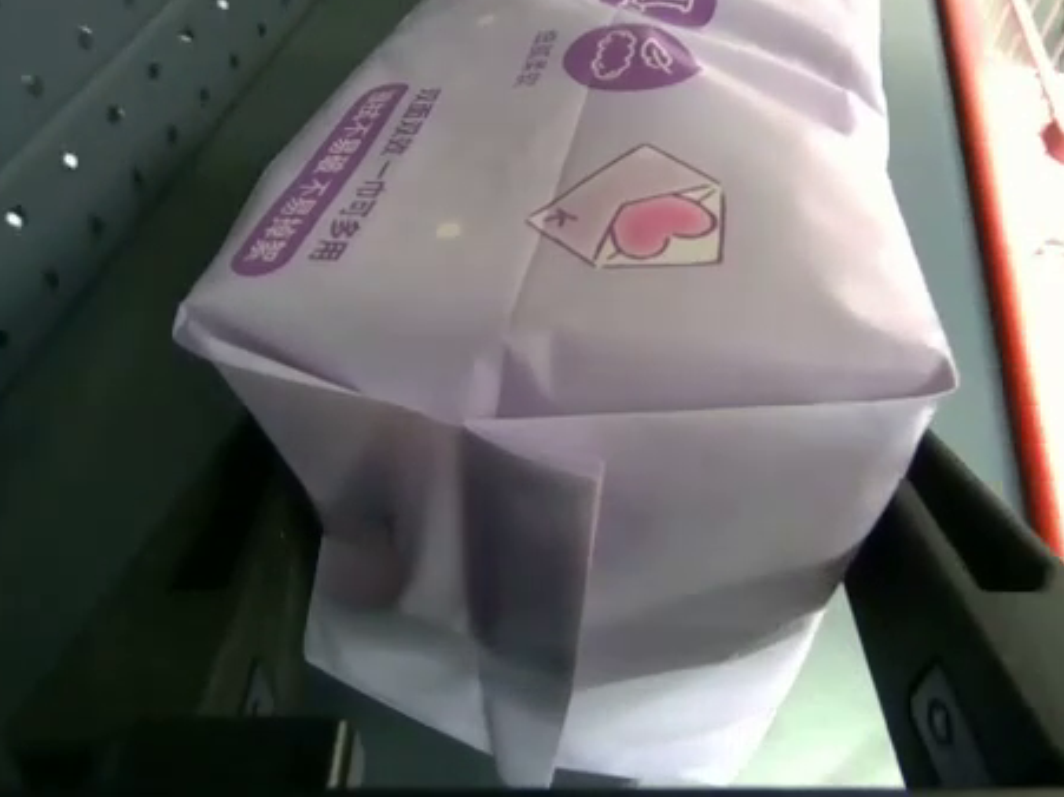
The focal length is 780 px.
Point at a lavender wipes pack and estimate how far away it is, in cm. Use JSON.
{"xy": [555, 317], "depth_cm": 8.0}
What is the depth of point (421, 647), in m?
0.106
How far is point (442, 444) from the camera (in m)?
0.077
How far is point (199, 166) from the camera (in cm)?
27.9
